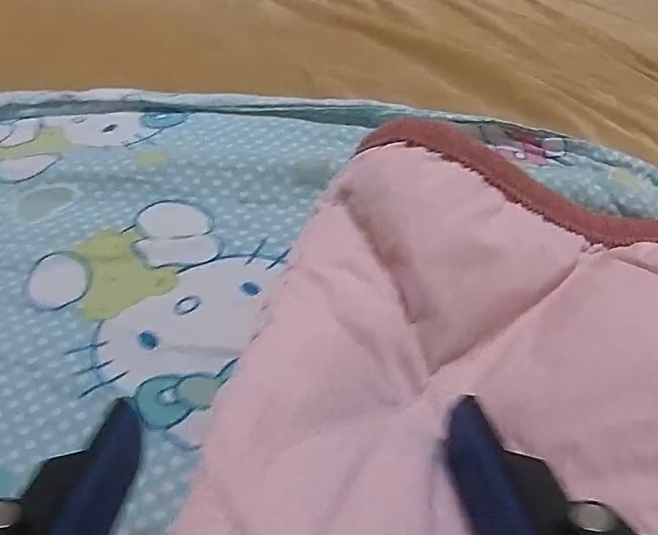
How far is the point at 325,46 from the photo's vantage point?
37.1cm

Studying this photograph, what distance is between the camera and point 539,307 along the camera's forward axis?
13.4 centimetres

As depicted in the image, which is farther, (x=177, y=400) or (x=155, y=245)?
(x=155, y=245)

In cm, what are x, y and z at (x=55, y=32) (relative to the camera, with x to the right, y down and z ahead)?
(-22.2, -19.6, 37.7)

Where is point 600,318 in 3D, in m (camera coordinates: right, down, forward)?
(0.069, 0.013, 0.125)

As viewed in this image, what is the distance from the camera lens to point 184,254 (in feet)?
0.729

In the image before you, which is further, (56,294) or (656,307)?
(56,294)

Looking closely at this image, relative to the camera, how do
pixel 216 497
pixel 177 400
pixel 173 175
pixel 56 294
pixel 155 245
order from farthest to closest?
pixel 173 175
pixel 155 245
pixel 56 294
pixel 177 400
pixel 216 497

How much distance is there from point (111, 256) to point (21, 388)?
70 millimetres

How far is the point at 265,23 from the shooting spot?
15.69 inches

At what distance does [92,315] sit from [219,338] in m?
0.052

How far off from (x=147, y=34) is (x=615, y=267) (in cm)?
36.8

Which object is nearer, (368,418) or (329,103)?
(368,418)

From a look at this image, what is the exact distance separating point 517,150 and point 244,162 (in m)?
0.148

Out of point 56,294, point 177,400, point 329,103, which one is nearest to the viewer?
point 177,400

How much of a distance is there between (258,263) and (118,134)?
0.127m

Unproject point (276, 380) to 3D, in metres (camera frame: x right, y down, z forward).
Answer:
(-0.010, 0.021, 0.099)

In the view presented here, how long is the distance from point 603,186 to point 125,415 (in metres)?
0.262

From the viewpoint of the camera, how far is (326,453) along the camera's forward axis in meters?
0.093

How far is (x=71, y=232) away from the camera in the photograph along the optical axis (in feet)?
0.739

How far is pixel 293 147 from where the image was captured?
27.6cm

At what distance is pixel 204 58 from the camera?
13.65 inches

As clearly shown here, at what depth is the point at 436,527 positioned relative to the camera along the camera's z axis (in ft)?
0.294
